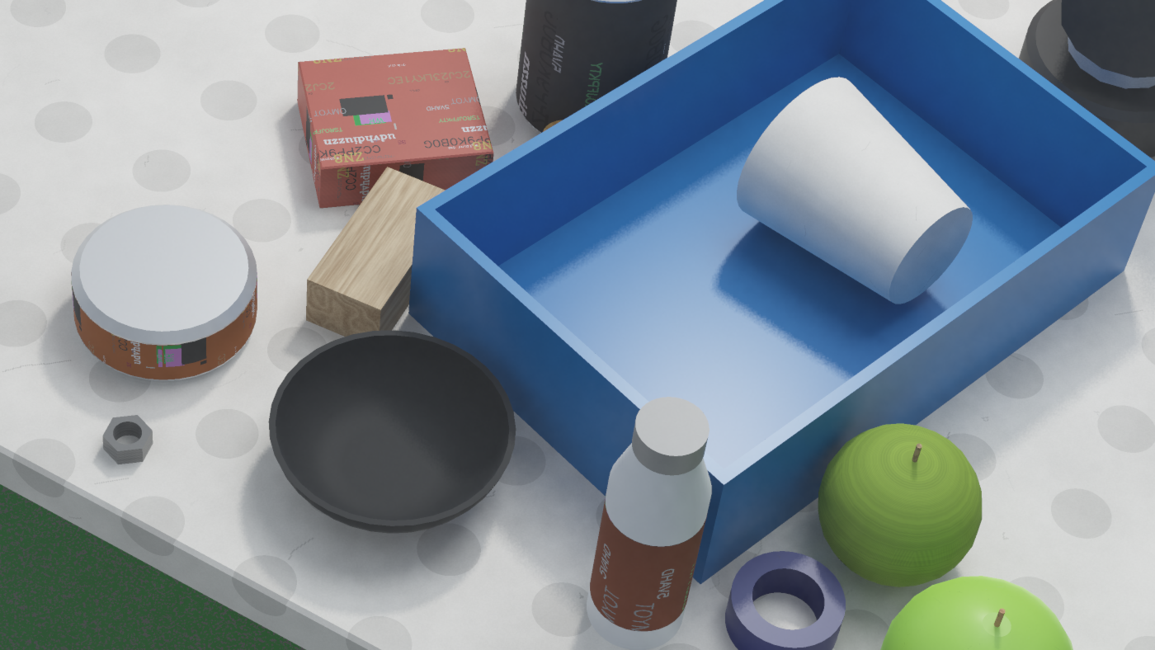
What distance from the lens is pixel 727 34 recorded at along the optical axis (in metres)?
1.291

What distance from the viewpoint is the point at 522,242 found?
4.192ft

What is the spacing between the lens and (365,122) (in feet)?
4.238

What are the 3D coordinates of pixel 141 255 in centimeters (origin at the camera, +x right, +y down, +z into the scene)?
(-20.1, -3.2, 121.6)

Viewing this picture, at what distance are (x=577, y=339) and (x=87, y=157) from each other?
29.4 centimetres

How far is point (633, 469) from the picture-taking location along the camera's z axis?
42.09 inches

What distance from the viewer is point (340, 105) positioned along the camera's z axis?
1298 mm

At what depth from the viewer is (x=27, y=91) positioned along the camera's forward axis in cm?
132.3

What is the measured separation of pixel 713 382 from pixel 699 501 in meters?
0.172

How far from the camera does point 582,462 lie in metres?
1.197

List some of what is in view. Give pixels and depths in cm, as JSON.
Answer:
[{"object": "block", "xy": [370, 261], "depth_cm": 123.4}]

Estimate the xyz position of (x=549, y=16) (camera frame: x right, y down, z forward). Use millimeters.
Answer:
(-14, -150, 1275)

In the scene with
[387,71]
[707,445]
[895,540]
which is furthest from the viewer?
[387,71]

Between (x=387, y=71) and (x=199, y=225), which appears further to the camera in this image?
(x=387, y=71)

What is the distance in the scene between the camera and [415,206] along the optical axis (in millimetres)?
1259

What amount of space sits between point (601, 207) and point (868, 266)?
0.145 meters

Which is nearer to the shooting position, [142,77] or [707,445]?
[707,445]

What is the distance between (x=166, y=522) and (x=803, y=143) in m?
0.347
